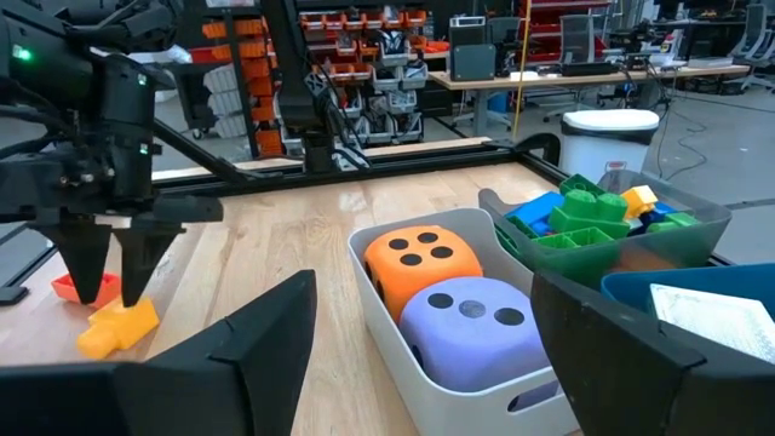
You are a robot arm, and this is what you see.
1. Specify the displacement of the fingertips to the purple die located at (469,331), resolved along the gripper's left-right, up-down and forward-back axes. (Unit: centimeters) Round it.
right: 4 centimetres / down: 8 centimetres / forward: 9 centimetres
2. Does the ray from the fingers go within 4 centimetres of the orange die located at (418,256)?
no
3. how far ahead of the gripper tips is the orange die located at (418,256) along its axis
(Unit: centimeters) Round it.
18 centimetres
